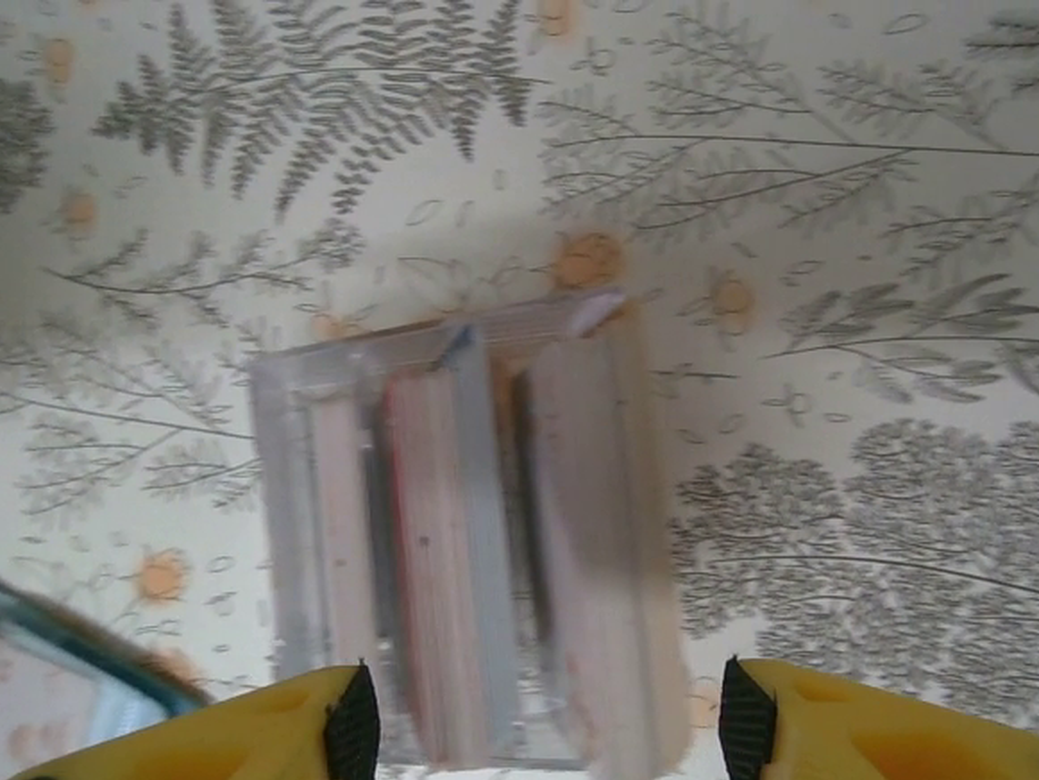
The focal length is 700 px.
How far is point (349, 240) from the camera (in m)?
0.228
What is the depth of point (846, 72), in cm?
20.4
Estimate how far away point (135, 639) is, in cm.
23.5
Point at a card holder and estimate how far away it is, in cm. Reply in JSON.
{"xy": [467, 500], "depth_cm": 14.8}
